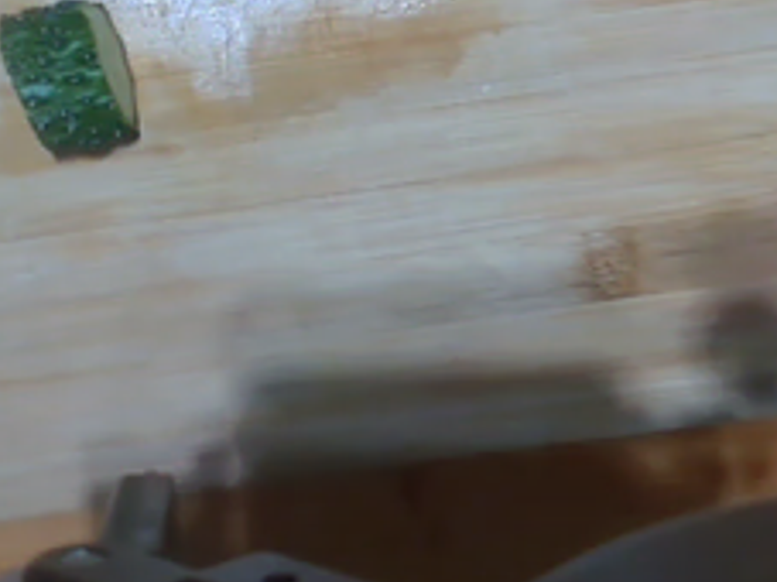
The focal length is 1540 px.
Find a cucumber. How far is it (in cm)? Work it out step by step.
Pixel: (63, 56)
Edge pixels: (49, 7), (92, 155)
Apparent size = sqrt((92 - 49)**2 + (155 - 7)**2) = 154 px
Physical size ~ 3.9 cm
Distance from the camera = focal length * physical size / apparent size = 1540 * 3.9 / 154 = 39.0 cm
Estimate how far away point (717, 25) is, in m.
0.407
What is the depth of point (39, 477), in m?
0.415
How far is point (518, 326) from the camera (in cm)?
41.0
